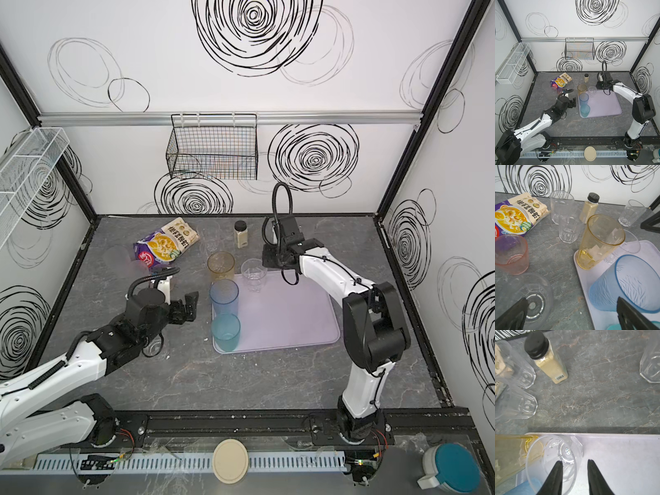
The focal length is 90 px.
Operator: What is the forward (approach-axis) distance from the jaw tips to the snack packet seen at [509, 214]? Round it.
Robot: 27 centimeters or so.
Operator: In the image from the wrist camera, what shift lines the gripper up on the black-capped jar seen at [590, 207]? Round it.
Robot: Shift it 7 centimeters right and 6 centimeters up.
Operator: By how much should the gripper move forward to bring its tips level with the black-capped jar seen at [590, 207]? Round it.
Robot: 31 centimeters or so.
Operator: Please give the horizontal and the vertical move that line up the jaws with the snack packet seen at [509, 214]. Round it.
Robot: You'd go 21 centimeters left and 4 centimeters up.
